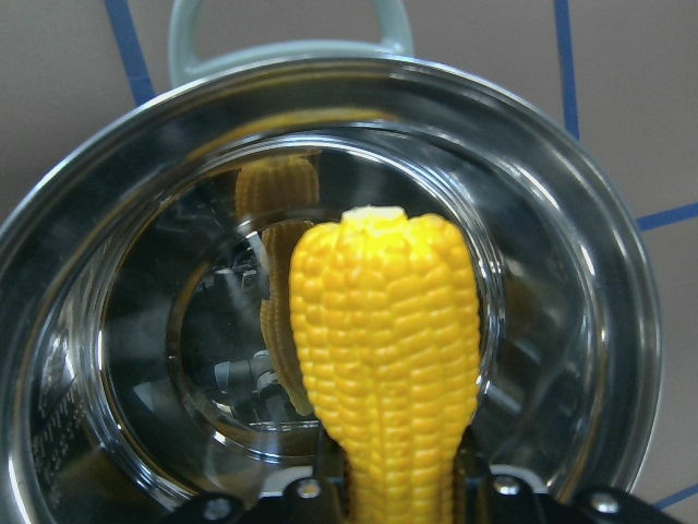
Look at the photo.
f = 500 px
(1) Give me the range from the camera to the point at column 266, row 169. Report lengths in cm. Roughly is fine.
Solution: 19 cm
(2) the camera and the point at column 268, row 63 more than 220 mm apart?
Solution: no
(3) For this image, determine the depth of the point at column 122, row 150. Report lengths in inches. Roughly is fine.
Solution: 5 in
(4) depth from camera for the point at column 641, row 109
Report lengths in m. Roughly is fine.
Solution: 0.32 m
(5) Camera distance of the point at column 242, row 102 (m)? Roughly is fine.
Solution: 0.13 m
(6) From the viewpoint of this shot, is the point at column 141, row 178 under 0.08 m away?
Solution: no
